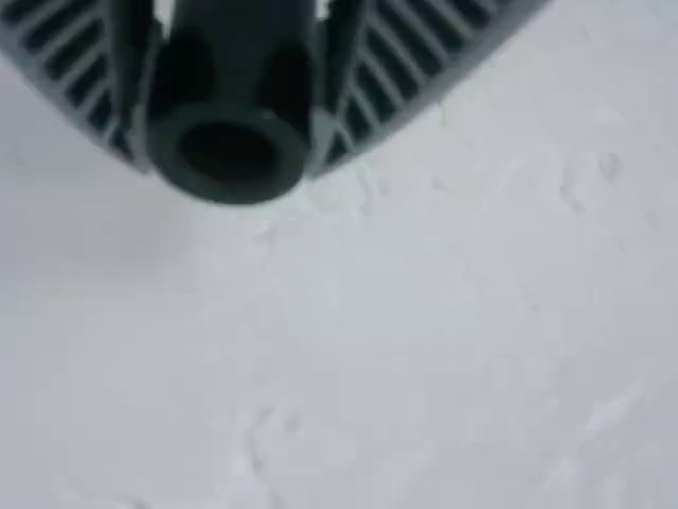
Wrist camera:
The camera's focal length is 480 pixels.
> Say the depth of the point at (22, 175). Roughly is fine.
6 inches
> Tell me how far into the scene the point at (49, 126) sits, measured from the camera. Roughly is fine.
6 inches
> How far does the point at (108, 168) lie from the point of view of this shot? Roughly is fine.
6 inches
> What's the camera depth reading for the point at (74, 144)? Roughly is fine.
6 inches
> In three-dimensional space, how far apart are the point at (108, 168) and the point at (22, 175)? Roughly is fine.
1 inch
